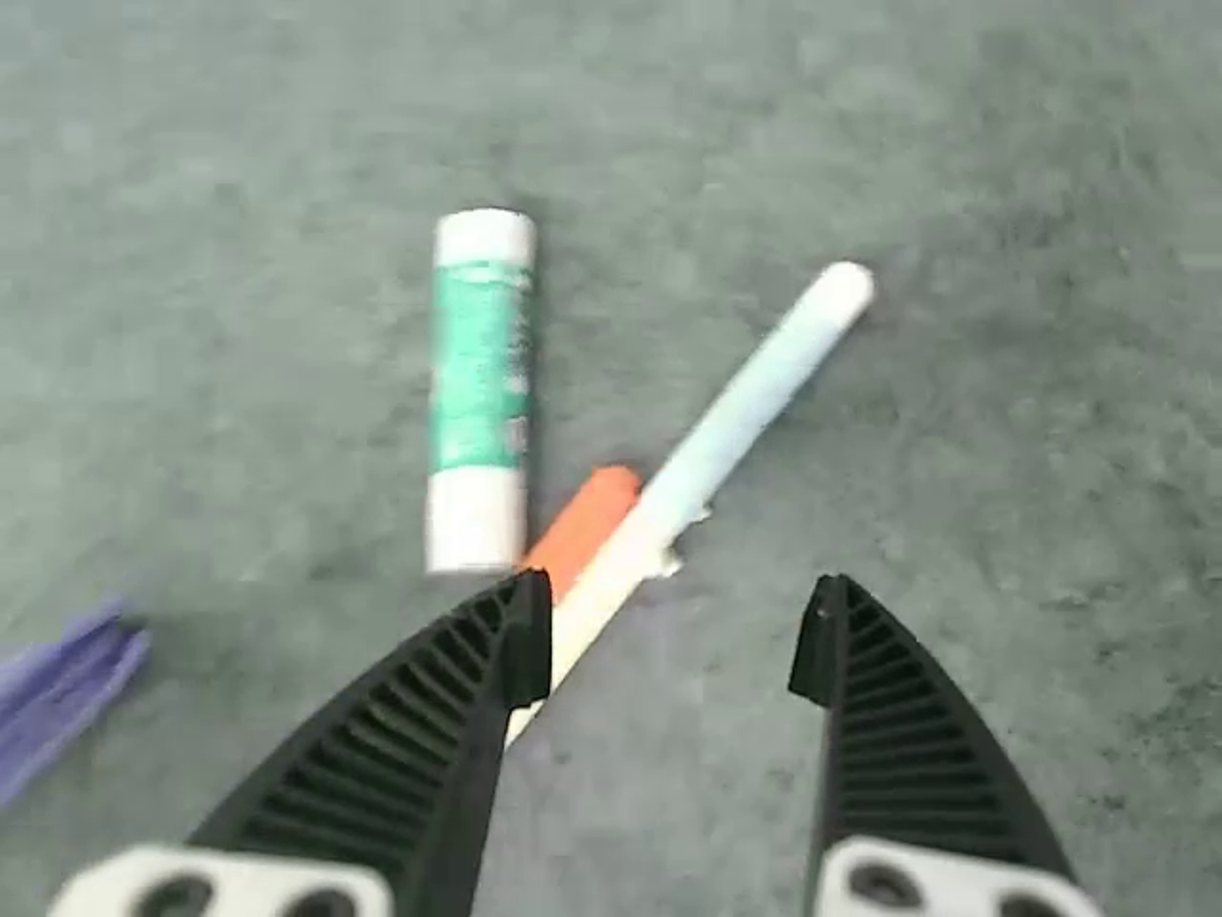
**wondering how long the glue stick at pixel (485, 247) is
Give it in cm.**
8.8 centimetres

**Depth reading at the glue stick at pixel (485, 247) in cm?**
20.7 centimetres

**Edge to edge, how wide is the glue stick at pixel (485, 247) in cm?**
2.3 centimetres

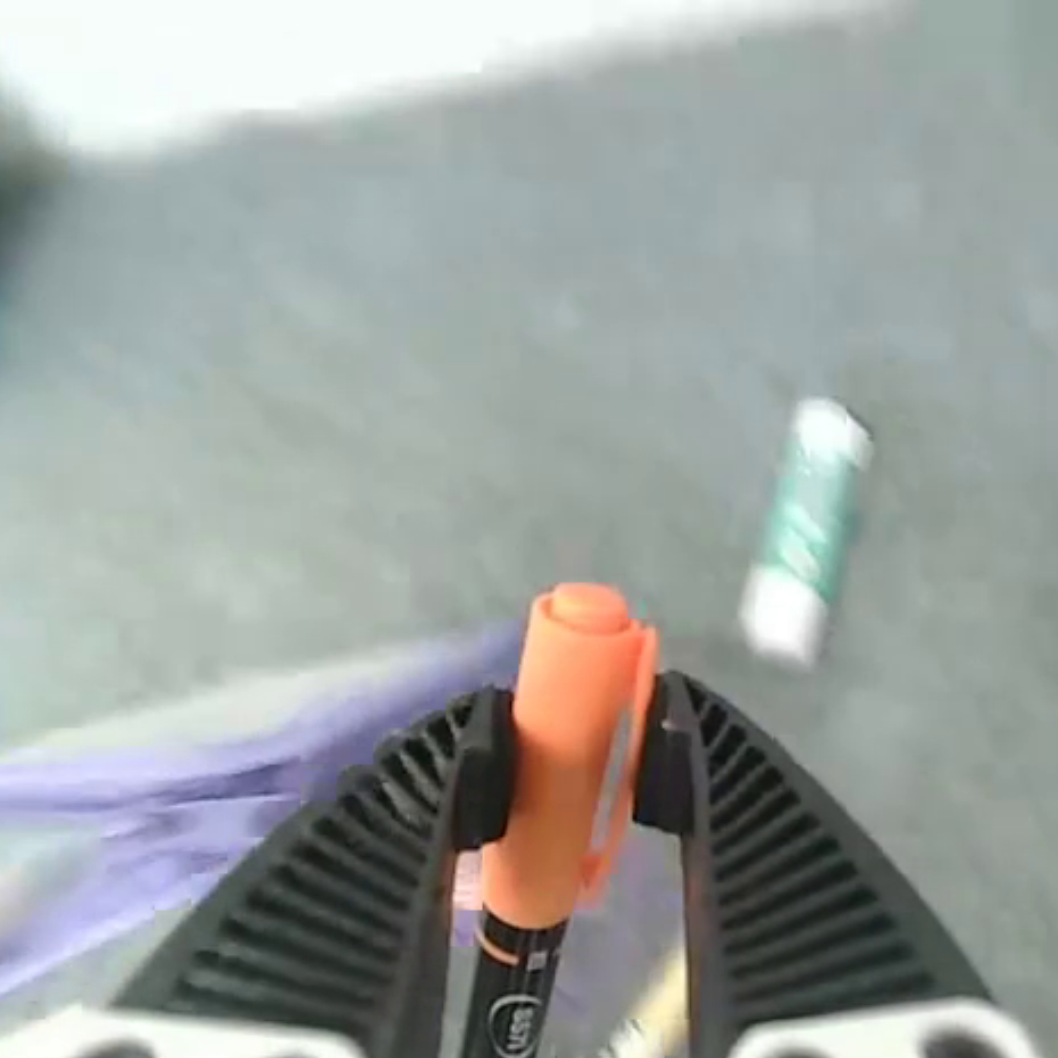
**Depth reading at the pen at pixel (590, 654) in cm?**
12.2 centimetres

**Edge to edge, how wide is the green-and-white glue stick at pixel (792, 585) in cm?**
2.9 centimetres

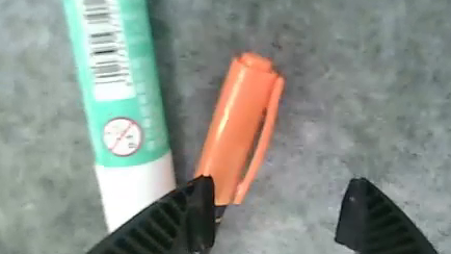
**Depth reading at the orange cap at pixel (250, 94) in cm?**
12.8 centimetres

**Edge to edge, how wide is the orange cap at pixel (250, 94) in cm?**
1.7 centimetres

